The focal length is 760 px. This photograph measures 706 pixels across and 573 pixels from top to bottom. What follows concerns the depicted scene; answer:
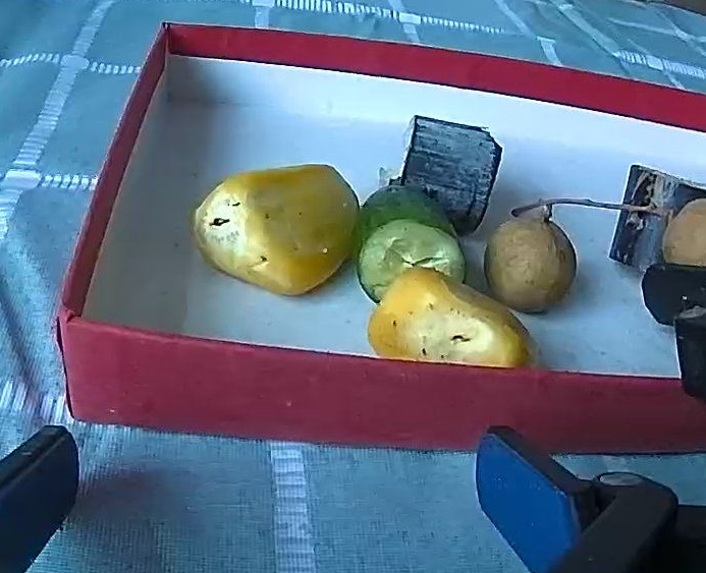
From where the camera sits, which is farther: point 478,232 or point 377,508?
point 478,232

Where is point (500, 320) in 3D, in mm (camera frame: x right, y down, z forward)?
(34, 8, 174)

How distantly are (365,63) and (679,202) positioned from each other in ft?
0.480

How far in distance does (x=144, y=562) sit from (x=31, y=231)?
124 mm

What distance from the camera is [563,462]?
19.2cm

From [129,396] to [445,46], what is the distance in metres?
0.326

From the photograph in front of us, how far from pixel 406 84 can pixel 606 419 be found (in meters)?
0.189

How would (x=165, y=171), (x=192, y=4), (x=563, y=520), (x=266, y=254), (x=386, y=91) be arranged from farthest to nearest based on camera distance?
(x=192, y=4) > (x=386, y=91) > (x=165, y=171) > (x=266, y=254) > (x=563, y=520)

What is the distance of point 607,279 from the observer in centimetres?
26.0

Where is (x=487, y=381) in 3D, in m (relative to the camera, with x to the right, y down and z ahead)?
(0.030, 0.021, 0.168)

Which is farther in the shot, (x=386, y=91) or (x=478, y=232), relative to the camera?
(x=386, y=91)

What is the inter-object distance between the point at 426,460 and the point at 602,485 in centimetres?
8.5

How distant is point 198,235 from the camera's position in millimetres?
220

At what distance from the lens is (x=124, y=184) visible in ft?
0.744

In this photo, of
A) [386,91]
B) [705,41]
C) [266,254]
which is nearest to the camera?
[266,254]

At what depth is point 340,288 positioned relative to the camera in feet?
0.743

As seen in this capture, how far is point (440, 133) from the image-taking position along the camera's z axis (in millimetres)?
245

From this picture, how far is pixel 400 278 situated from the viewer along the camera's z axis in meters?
0.191

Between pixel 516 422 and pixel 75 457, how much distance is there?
0.334 feet

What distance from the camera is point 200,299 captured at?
0.214m

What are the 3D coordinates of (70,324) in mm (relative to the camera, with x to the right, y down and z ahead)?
(-59, 8, 153)

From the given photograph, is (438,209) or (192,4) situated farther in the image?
(192,4)

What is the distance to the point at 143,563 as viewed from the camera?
0.149 m
